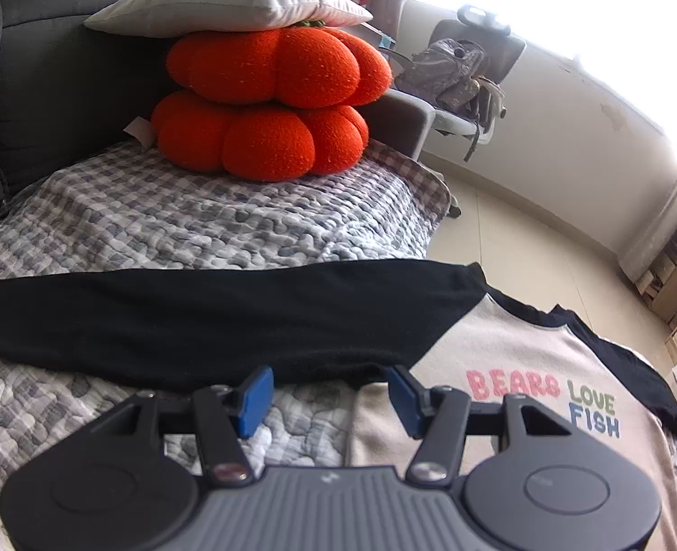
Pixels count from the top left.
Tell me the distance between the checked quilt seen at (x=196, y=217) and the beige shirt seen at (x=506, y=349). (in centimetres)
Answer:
approx 35.6 cm
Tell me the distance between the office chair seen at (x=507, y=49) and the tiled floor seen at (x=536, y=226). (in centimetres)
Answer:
approx 112.6 cm
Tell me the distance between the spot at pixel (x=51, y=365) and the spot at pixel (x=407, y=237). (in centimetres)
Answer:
approx 51.3 cm
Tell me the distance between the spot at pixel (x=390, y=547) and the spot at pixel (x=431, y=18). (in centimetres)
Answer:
approx 228.4 cm
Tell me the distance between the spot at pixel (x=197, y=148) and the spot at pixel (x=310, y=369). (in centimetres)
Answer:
approx 35.8 cm
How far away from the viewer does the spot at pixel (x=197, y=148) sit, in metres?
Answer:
0.417 m from the camera.
